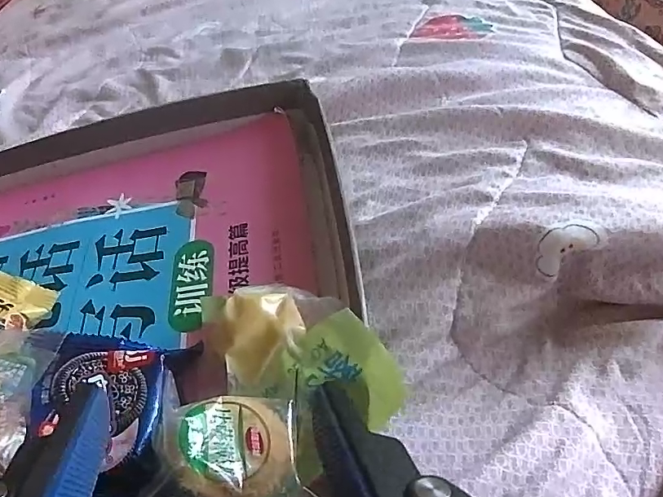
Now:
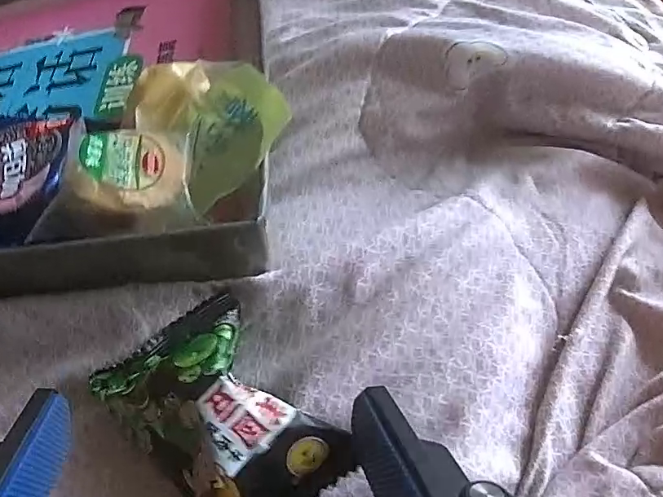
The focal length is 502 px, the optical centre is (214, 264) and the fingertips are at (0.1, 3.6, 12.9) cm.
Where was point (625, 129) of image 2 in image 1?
out of view
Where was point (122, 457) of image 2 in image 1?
out of view
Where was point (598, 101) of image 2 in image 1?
out of view
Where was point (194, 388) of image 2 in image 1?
out of view
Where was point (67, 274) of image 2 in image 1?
out of view
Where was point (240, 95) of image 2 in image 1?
[342, 350]
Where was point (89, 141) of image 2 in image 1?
[187, 421]
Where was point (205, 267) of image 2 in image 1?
out of view
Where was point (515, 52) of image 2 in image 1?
[606, 231]
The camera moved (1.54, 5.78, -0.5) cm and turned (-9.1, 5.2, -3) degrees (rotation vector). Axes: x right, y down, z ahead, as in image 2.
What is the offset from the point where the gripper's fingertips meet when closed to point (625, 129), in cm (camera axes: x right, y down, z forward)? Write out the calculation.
Same point in image 1: out of view, so can't triangulate
Estimated depth ≈ 15.9 cm
Right of the camera ≈ 18.1 cm
Down from the camera ≈ -5.9 cm
Offset = (right, down, depth) - fingertips = (18.1, -5.9, 15.9) - (0.1, 3.6, 12.9) = (18.0, -9.5, 3.0) cm
Between the fingers? no
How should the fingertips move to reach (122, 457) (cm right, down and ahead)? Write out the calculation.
Same point in image 1: out of view, so can't triangulate
Estimated depth ≈ 14.0 cm
Right of the camera ≈ -2.7 cm
Down from the camera ≈ 5.8 cm
Offset = (right, down, depth) - fingertips = (-2.7, 5.8, 14.0) - (0.1, 3.6, 12.9) = (-2.8, 2.2, 1.1) cm
Between the fingers? no
